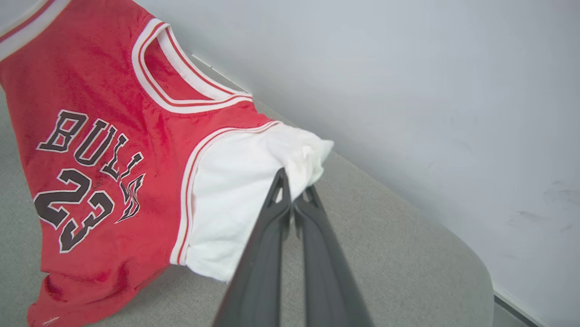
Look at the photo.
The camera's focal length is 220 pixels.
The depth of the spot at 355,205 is 407 mm.
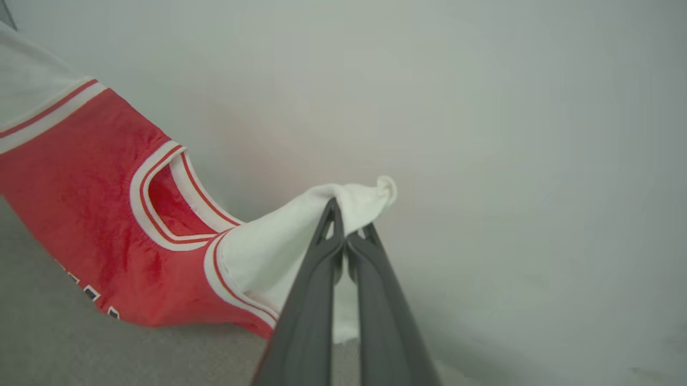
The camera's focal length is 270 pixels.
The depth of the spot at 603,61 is 207 mm.
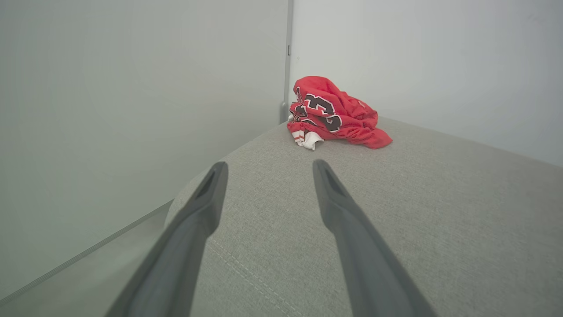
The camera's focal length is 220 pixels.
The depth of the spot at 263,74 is 784 mm.
